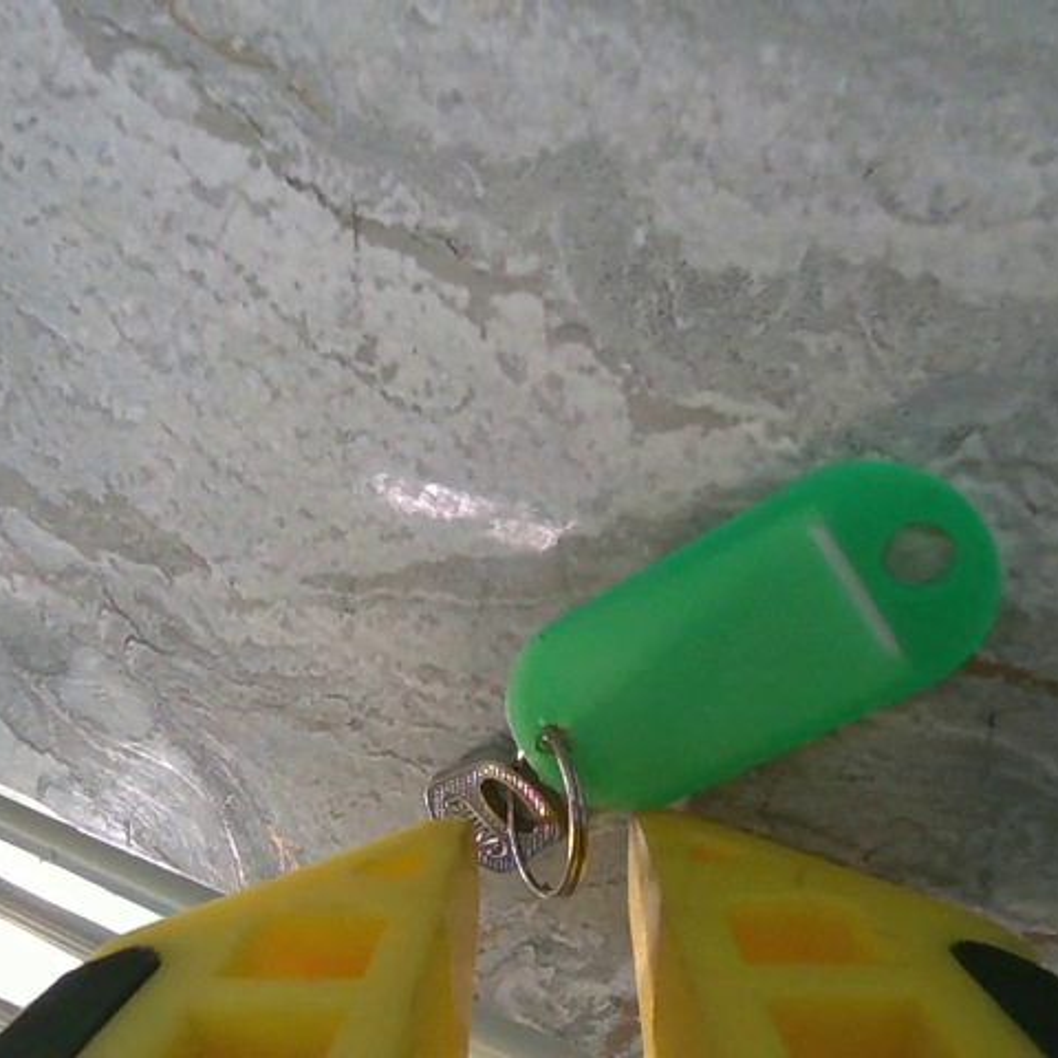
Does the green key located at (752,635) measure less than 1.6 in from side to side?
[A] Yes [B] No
A
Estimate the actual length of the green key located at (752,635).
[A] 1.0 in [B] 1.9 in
B
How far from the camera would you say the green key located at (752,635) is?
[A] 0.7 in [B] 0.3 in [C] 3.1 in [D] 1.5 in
C
